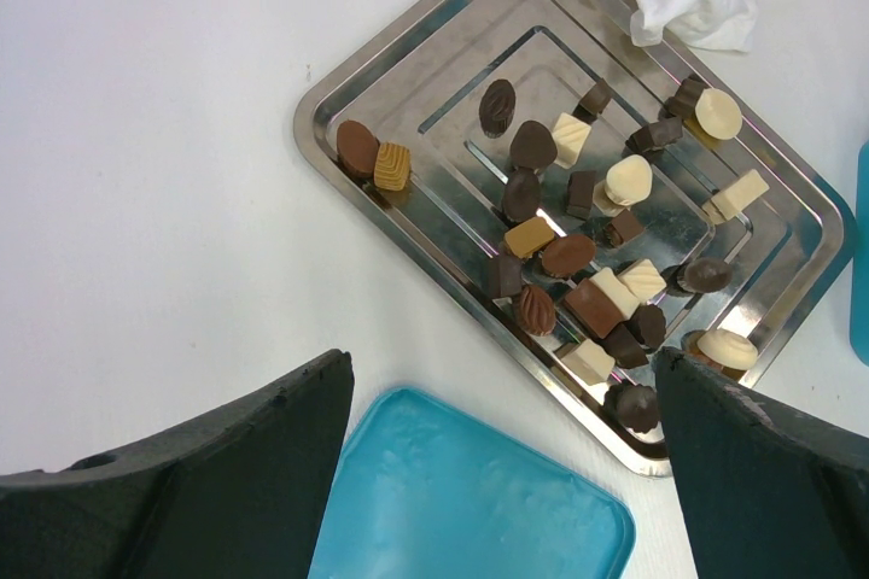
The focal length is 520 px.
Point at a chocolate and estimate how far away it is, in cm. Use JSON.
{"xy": [499, 97], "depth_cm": 35.5}
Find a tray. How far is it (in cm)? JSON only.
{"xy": [552, 45], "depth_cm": 38.0}
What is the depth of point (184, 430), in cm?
8.8
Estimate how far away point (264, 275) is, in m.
0.33
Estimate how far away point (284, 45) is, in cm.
35.1
